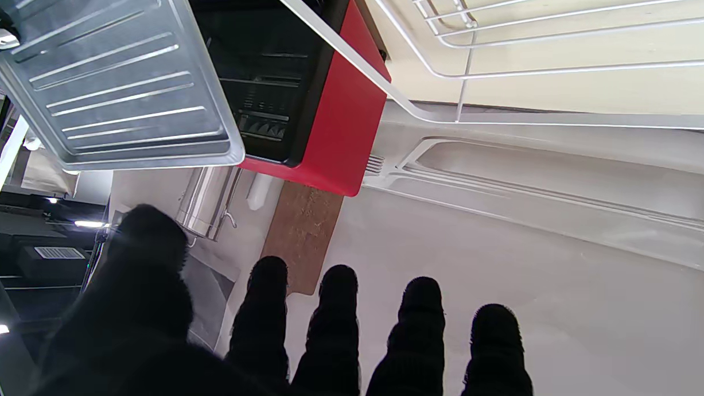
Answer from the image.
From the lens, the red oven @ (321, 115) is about 28.6 centimetres away.
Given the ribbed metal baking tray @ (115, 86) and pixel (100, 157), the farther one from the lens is pixel (100, 157).
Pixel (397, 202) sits 55.1 centimetres from the camera.
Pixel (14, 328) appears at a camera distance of 234.9 centimetres.
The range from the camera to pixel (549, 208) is 45.9 centimetres.
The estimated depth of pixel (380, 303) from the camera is 53.0 centimetres.
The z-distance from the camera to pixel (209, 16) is 36.5 centimetres.
